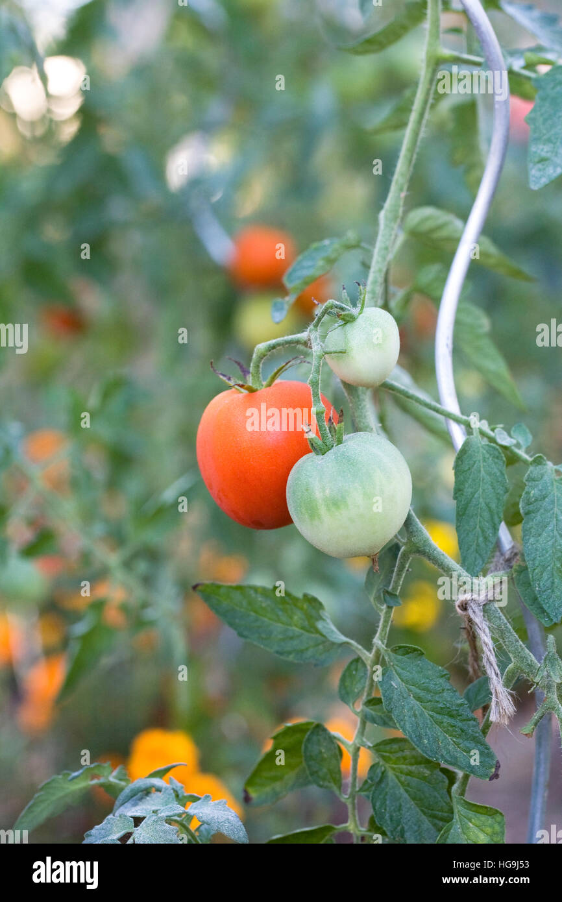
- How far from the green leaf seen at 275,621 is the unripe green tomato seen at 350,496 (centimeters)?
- ~11.7cm.
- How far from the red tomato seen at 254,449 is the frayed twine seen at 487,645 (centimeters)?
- ~13.0cm.
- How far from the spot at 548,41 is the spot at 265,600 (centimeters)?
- ~33.2cm.
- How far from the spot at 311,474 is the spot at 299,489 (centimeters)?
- ~1.0cm.
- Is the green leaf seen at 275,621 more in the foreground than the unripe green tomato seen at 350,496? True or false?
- False.
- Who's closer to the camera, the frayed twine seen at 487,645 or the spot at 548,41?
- The frayed twine seen at 487,645.
